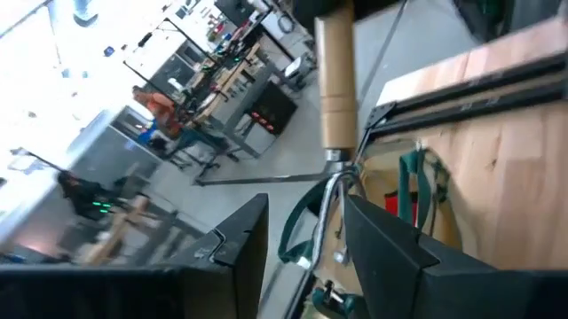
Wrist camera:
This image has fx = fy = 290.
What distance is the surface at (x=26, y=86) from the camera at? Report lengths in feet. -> about 11.5 ft
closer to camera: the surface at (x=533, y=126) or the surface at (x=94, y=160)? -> the surface at (x=533, y=126)
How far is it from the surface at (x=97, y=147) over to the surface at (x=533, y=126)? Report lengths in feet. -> about 15.0 ft
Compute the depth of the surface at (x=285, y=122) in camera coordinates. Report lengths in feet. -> about 11.3 ft
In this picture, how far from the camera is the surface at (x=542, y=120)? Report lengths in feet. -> about 1.2 ft
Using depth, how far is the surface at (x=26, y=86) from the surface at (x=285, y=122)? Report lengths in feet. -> about 10.6 ft
